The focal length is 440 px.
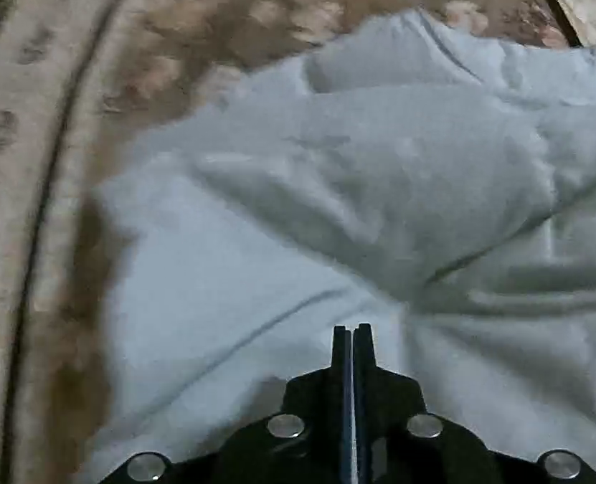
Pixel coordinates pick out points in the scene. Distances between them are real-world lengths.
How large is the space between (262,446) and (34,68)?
0.424 metres

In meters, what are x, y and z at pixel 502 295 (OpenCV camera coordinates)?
(0.075, 0.020, 0.150)

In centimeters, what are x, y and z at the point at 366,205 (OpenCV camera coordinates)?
(2.5, -1.4, 16.4)

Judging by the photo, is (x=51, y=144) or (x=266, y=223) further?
(x=51, y=144)

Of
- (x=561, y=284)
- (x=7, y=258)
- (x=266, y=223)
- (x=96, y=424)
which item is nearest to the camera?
(x=561, y=284)

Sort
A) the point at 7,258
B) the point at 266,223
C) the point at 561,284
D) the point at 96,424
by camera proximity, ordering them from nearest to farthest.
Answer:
the point at 561,284
the point at 266,223
the point at 96,424
the point at 7,258

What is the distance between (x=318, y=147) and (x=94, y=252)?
0.591 feet

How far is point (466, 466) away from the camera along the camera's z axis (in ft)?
0.206

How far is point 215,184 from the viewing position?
0.172m

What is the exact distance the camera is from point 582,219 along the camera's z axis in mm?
142

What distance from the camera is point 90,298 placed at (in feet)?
0.854

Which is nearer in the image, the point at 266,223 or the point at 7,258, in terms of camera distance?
the point at 266,223

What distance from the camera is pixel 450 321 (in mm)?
157

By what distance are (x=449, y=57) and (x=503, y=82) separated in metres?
0.038

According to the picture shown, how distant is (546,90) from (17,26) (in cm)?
52.2

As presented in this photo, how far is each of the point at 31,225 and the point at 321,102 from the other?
0.768 ft

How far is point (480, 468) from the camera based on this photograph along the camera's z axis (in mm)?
62

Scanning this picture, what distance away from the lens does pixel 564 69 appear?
0.241 m

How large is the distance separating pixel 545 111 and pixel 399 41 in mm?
107

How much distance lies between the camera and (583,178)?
14.5cm

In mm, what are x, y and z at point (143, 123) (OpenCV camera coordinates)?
(-114, -85, 304)

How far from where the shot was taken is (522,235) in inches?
6.01

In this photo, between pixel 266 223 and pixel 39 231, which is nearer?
pixel 266 223
